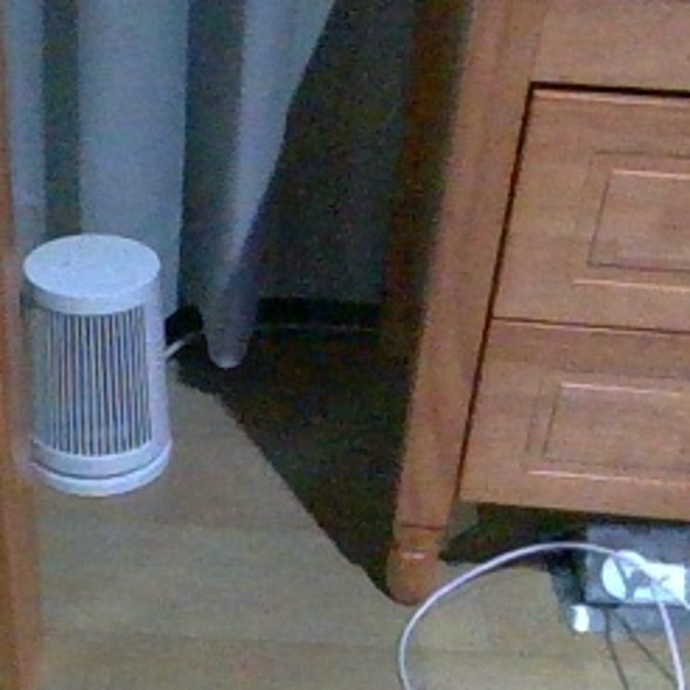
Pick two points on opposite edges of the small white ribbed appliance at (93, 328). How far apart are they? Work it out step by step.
Actual size ≈ 22.2 cm
Edges: (87, 233), (105, 493)
Size in the image = sqrt((105 - 87)^2 + (493 - 233)^2) = 261 px
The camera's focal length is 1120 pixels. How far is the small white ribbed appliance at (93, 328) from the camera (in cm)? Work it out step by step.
Depth = focal length * actual size / size in the image = 1120 * 22.2 / 261 = 95.3 cm
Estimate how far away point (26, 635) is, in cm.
74.9
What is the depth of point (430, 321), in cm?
70.5
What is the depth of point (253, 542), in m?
0.92
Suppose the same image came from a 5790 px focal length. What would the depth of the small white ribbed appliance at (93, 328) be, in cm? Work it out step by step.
Depth = focal length * actual size / size in the image = 5790 * 22.2 / 261 = 492.5 cm
